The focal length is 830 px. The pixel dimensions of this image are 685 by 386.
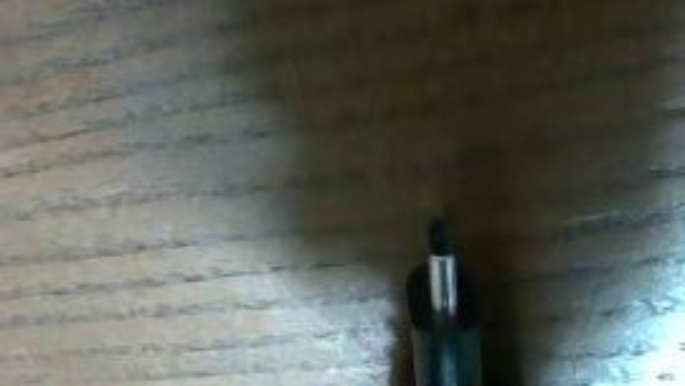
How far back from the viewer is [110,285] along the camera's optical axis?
3.77 inches

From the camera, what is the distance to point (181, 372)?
10.1 cm

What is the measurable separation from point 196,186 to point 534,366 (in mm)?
40

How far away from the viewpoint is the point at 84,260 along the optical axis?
9.4cm

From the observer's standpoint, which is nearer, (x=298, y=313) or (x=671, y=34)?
(x=671, y=34)

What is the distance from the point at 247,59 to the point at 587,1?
0.100ft

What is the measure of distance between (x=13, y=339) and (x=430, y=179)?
2.29 inches

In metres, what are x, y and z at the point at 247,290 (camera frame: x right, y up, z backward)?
(-0.010, -0.010, -0.091)

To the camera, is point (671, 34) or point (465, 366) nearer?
point (671, 34)

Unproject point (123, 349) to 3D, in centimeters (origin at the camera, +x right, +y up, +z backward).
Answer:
(-2.5, -1.8, -10.1)

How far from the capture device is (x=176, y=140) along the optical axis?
0.082 metres

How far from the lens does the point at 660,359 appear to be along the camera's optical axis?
8.3 centimetres

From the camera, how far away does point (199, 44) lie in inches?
2.97

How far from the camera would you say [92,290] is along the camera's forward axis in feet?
0.318

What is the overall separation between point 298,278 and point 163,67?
0.026 m

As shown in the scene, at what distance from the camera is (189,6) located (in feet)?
0.241

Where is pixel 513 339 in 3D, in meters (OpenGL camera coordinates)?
(0.018, -0.015, -0.086)

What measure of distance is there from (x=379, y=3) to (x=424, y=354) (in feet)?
0.123

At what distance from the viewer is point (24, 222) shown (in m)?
0.093

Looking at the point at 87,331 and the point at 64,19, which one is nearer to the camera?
the point at 64,19
